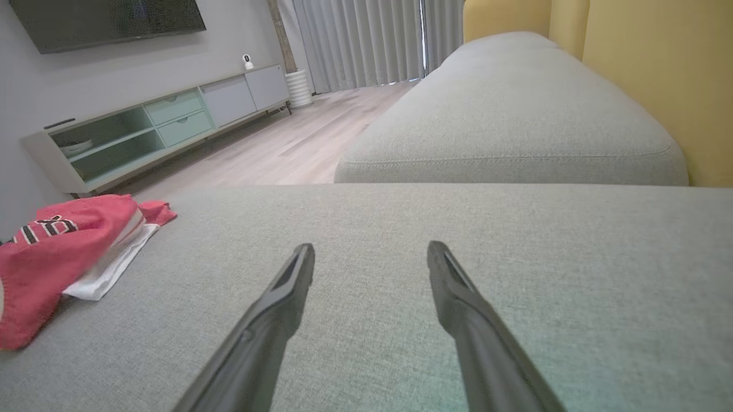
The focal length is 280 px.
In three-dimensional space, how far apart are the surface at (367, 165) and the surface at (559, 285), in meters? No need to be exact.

0.41

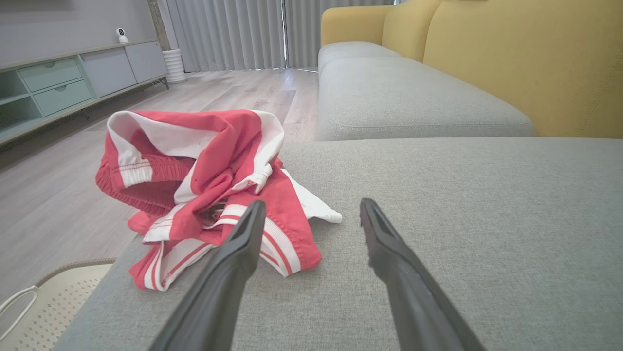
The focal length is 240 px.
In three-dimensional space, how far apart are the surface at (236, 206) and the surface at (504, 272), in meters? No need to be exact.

0.23

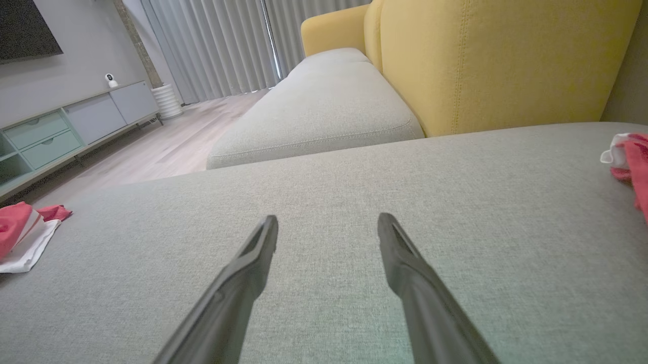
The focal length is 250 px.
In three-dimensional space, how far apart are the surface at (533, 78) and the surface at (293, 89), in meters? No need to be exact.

0.75

